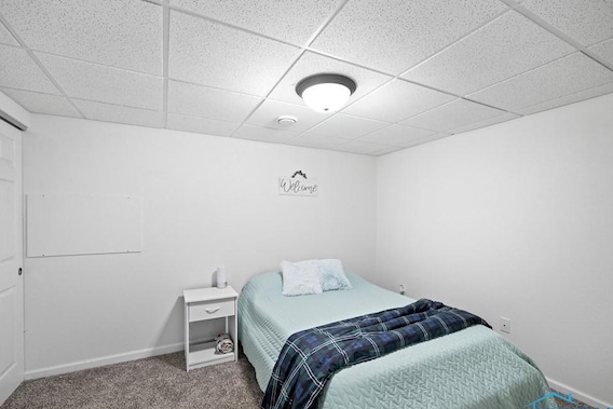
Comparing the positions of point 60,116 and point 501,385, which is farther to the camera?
point 60,116

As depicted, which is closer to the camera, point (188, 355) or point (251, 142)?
point (188, 355)

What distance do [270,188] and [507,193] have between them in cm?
239

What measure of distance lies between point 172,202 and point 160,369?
1567mm

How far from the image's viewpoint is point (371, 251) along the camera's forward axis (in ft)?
13.4

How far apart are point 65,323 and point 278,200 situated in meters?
2.34

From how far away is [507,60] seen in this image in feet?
5.41

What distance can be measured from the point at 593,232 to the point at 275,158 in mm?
2900

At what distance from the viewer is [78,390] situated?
7.17ft

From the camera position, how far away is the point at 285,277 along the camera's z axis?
9.83ft

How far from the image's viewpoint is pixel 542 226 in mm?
2394

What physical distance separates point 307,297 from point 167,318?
1435 millimetres

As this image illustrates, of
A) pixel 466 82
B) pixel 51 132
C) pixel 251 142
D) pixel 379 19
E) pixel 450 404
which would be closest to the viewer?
pixel 379 19

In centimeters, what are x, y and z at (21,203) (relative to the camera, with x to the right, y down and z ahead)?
(-238, -1, 231)

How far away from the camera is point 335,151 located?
12.6 ft

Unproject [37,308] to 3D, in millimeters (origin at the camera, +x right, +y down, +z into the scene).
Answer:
(-2312, 891, 2360)

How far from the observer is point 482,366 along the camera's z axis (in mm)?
1767

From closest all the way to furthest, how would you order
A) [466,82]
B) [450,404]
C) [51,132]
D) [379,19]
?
1. [379,19]
2. [450,404]
3. [466,82]
4. [51,132]

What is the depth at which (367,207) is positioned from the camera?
4078mm

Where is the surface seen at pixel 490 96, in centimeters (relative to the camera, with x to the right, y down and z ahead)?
(134, -78, 212)

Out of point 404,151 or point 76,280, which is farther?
point 404,151

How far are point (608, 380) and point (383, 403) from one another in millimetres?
1865

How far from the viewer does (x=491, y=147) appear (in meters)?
2.77
